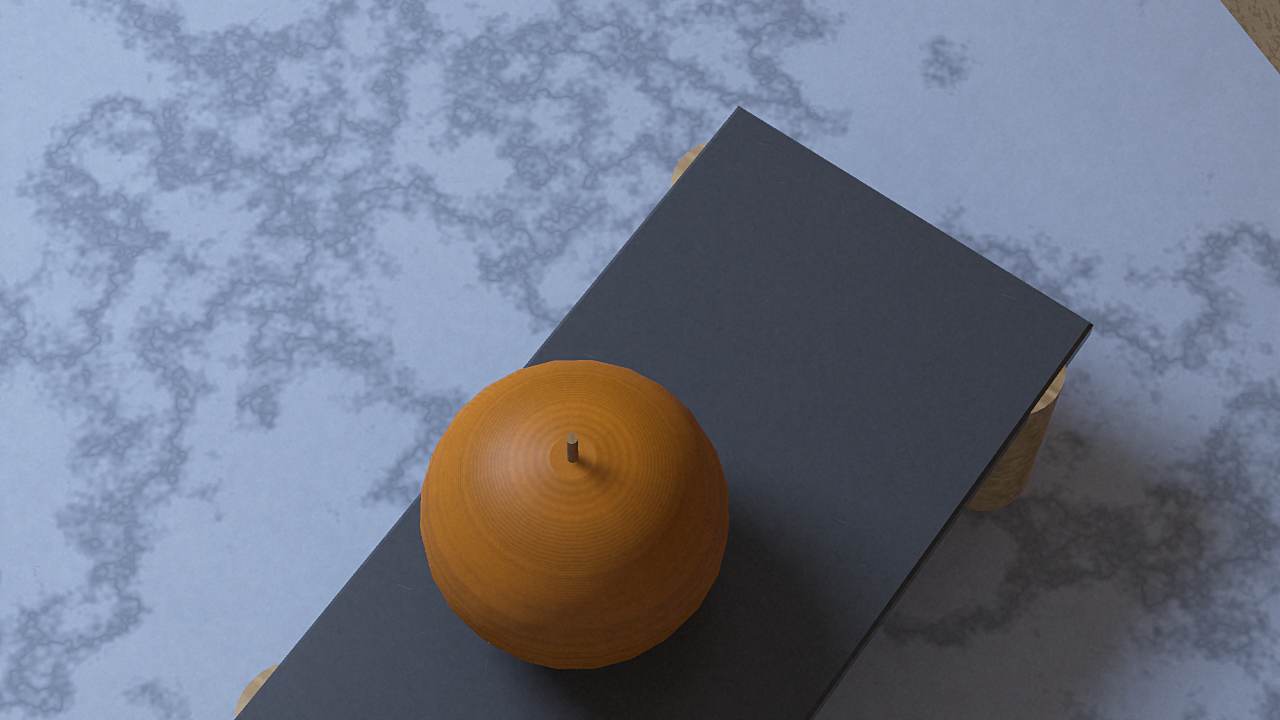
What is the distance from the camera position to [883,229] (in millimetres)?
650

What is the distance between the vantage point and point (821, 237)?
2.129ft

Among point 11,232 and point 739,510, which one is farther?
point 11,232

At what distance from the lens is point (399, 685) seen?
1.959ft

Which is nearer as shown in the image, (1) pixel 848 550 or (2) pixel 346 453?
(1) pixel 848 550

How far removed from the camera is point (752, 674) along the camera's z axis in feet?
1.965

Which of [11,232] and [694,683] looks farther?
[11,232]

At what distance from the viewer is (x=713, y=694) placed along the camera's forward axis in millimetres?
597

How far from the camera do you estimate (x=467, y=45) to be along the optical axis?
746mm

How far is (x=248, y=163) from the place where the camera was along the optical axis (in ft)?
2.391

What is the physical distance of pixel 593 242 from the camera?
2.358 feet

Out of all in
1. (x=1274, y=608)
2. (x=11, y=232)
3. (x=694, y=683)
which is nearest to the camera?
(x=694, y=683)

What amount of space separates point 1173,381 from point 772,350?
0.131 metres

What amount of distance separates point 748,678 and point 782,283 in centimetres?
10.4

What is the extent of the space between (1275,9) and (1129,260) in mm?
85

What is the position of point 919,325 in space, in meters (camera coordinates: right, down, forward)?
(0.069, -0.009, 0.638)

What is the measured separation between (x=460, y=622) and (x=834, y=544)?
9.1 centimetres

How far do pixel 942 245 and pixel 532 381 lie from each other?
133 millimetres

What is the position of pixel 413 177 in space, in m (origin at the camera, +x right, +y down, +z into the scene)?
(-0.064, -0.052, 0.727)

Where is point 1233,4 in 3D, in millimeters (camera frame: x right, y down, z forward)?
(173, -104, 749)

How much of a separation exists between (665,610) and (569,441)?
1.83 inches

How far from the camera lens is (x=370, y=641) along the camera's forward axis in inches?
23.69

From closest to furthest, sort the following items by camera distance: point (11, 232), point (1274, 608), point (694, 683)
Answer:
1. point (694, 683)
2. point (1274, 608)
3. point (11, 232)
